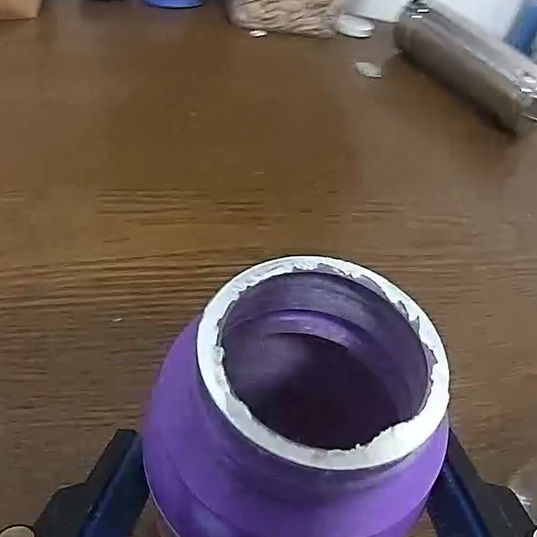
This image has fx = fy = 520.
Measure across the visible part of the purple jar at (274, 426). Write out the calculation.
True span ≈ 5.5 cm
Edges: (159, 377), (427, 492)
Span in pixels = √((427 - 159)² + (492 - 377)²) = 292 px
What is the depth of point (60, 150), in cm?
25.2
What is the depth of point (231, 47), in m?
0.37
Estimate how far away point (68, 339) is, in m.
0.19
